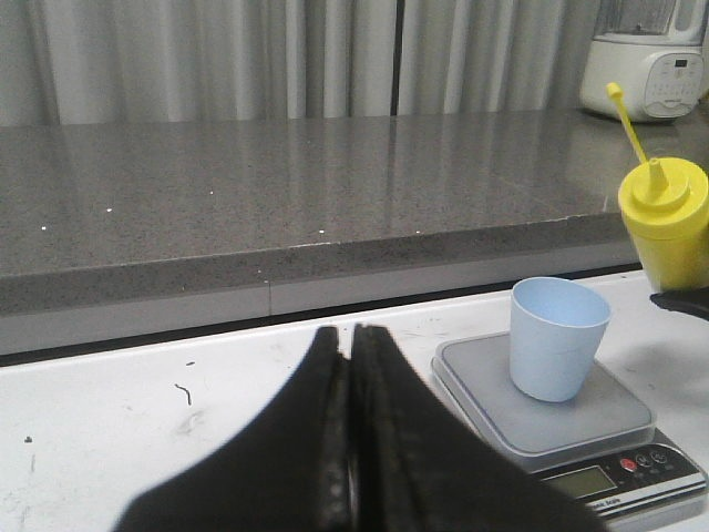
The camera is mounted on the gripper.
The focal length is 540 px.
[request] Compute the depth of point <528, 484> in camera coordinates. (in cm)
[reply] 6.3 cm.
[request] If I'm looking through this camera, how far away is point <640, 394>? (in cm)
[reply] 52.3 cm.
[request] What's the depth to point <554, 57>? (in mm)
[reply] 1294 mm.
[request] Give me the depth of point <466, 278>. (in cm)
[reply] 67.9 cm.
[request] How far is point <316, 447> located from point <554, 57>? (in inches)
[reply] 54.8 in.
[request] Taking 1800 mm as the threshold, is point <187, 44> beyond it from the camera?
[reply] No.
